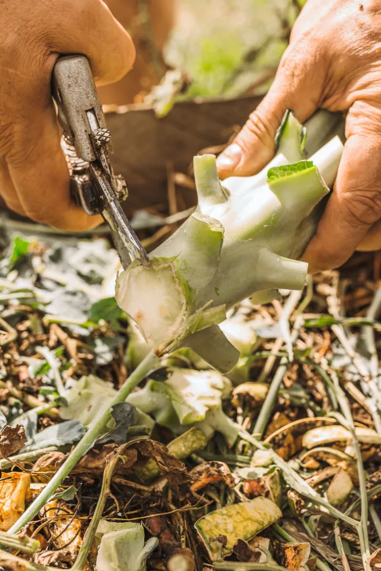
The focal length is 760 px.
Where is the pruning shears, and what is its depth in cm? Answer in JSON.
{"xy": [92, 152], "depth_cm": 38.0}
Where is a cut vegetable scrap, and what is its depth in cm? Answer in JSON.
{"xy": [230, 249], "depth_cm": 38.4}
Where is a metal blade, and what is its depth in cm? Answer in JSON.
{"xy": [119, 223], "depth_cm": 38.0}
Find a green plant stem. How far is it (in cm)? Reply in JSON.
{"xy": [85, 443], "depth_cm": 38.4}
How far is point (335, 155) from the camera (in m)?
0.418
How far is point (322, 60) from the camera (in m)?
0.425
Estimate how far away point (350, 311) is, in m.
0.550
